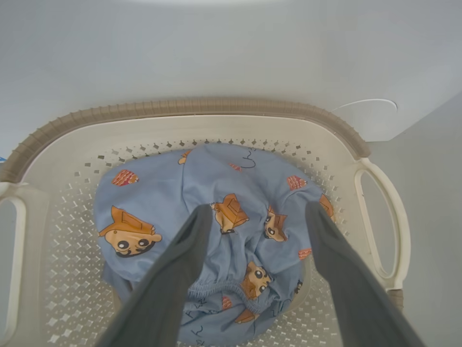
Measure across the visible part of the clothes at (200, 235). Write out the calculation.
Physical size: about 22.5 cm
Opposite edges: (96, 192), (303, 279)
Size in pixels = sqrt((303 - 96)^2 + (279 - 192)^2) = 225 px
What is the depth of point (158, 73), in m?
0.167
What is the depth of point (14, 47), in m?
0.126
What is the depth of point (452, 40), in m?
0.173
